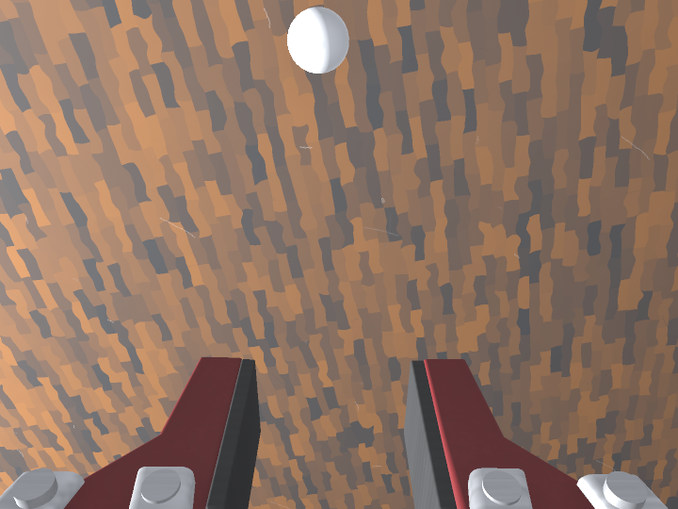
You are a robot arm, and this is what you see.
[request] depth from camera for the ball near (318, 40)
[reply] Maybe 32.1 centimetres.
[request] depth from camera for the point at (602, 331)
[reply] Maybe 48.1 centimetres.
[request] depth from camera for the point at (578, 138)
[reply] Maybe 39.2 centimetres.
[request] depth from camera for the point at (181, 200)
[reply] Maybe 41.5 centimetres.
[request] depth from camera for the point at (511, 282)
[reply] Maybe 45.4 centimetres.
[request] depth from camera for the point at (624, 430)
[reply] Maybe 54.4 centimetres.
